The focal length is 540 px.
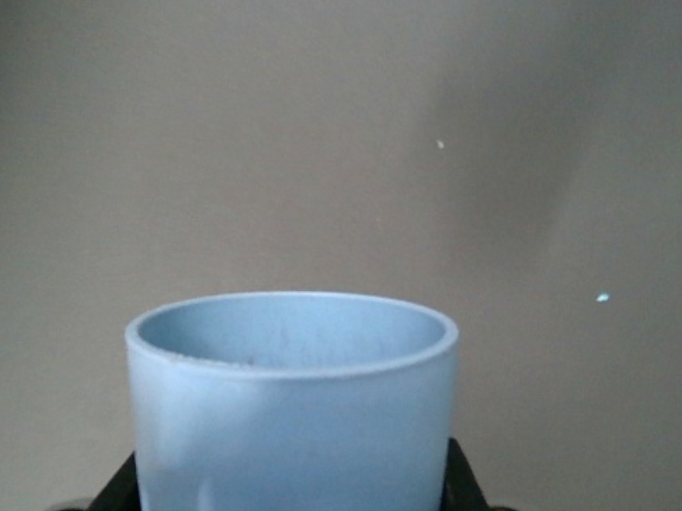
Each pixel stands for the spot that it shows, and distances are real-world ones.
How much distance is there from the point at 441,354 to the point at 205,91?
0.884ft

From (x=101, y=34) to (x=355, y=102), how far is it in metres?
0.174

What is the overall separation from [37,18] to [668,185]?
0.432m

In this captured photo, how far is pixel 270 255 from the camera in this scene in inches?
14.87

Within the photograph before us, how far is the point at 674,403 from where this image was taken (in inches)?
15.20

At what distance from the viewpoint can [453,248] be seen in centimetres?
37.3

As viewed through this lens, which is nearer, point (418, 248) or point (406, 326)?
point (406, 326)

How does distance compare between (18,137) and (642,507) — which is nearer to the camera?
(18,137)

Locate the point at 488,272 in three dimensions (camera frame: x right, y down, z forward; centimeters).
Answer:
(10.1, 1.2, 37.5)

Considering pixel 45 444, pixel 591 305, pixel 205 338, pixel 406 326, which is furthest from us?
pixel 45 444

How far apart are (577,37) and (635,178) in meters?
0.099

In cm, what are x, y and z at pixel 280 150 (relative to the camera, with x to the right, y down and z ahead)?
(-4.1, -7.0, 36.6)

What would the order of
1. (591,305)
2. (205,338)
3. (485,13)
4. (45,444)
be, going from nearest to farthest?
1. (205,338)
2. (485,13)
3. (591,305)
4. (45,444)

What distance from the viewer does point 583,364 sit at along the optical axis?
1.259ft

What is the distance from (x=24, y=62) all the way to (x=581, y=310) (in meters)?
0.416

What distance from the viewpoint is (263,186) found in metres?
0.370

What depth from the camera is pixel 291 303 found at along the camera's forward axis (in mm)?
174

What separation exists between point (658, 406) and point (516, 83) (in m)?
0.249

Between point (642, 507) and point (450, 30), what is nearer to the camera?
point (450, 30)

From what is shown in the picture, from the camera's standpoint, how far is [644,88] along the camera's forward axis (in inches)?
13.88

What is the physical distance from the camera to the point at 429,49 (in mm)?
353

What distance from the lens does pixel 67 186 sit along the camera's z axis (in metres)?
0.374

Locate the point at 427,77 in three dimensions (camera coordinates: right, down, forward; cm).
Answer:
(5.6, -11.5, 35.6)
